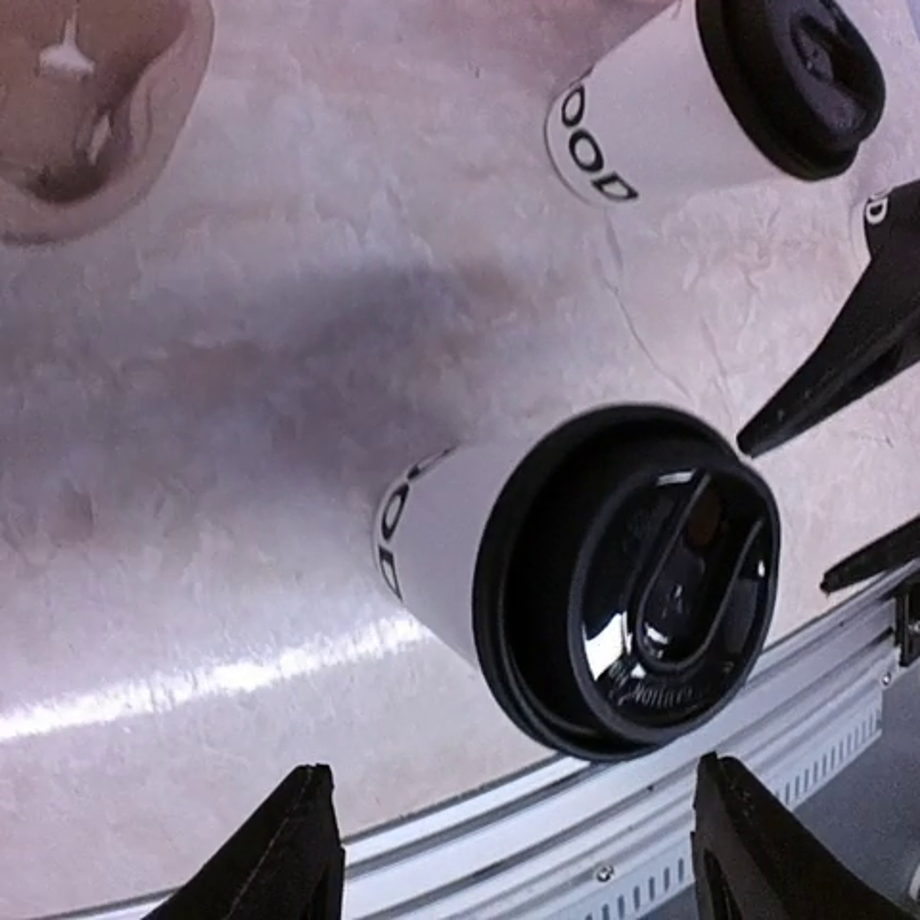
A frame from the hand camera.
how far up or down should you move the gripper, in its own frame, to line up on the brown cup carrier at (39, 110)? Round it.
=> up 12 centimeters
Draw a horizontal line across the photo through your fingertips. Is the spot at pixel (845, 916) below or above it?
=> below
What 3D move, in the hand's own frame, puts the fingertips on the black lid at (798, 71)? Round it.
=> right 9 centimeters / up 12 centimeters / forward 15 centimeters
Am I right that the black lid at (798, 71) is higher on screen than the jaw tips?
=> yes
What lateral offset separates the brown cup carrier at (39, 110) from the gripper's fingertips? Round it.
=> left 16 centimeters
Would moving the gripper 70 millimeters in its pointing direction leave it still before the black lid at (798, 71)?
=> yes
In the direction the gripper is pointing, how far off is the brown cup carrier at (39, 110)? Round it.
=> 14 centimeters
